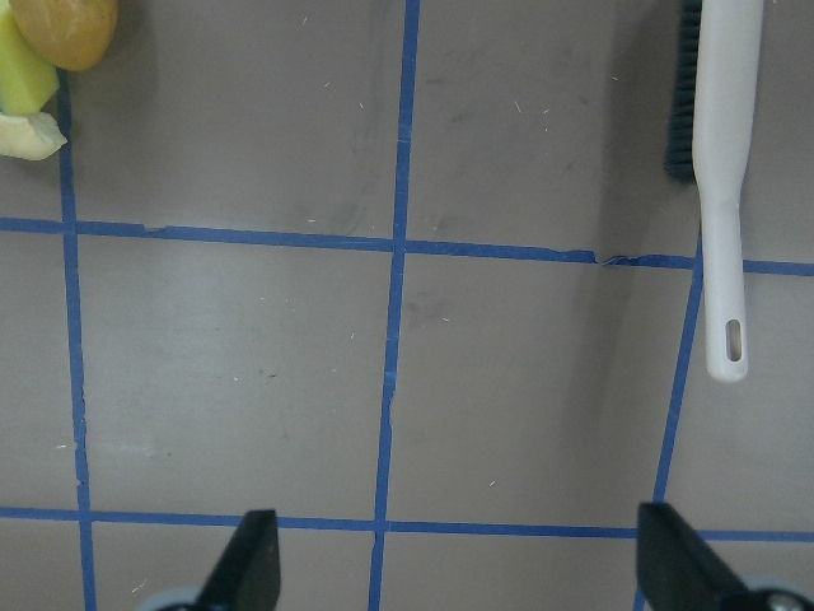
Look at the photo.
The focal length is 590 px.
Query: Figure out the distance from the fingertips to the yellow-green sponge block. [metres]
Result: Roughly 0.404 m
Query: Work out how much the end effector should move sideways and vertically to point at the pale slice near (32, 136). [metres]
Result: Left: 0.269 m, up: 0.147 m
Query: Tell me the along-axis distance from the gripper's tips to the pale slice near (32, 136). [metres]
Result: Roughly 0.250 m
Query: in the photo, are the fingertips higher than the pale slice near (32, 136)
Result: No
